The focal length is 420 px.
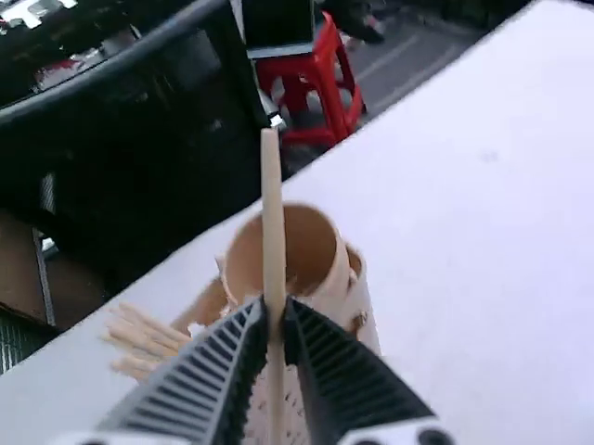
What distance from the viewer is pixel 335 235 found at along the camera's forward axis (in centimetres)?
24.7

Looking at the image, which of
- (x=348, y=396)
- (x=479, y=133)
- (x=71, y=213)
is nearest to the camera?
(x=348, y=396)

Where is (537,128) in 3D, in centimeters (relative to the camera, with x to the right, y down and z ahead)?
(27.9, -11.0, 48.8)

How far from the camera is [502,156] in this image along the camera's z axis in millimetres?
479

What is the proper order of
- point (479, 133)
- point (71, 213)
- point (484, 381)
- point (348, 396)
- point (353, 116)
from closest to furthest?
point (348, 396) → point (484, 381) → point (479, 133) → point (71, 213) → point (353, 116)

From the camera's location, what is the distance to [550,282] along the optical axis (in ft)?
1.247

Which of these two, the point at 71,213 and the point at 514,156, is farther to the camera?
the point at 71,213

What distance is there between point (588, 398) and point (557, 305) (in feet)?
0.258

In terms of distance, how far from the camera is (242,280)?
0.273 meters

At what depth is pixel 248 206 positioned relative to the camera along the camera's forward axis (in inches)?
35.59

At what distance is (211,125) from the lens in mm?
726

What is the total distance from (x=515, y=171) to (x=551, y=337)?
0.625 feet

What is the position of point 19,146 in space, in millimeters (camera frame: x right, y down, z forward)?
(-362, -99, 545)

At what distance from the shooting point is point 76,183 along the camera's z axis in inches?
26.19

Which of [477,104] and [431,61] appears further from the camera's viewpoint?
[431,61]

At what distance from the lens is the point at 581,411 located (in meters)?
0.315

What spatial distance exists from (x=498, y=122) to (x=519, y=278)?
0.214m

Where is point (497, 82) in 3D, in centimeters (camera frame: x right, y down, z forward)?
(26.2, -18.5, 55.3)

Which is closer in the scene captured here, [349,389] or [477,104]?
[349,389]

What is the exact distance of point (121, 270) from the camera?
0.849m

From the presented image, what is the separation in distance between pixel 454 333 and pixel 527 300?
0.234ft

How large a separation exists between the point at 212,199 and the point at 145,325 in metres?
0.589

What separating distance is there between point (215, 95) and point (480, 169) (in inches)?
16.77
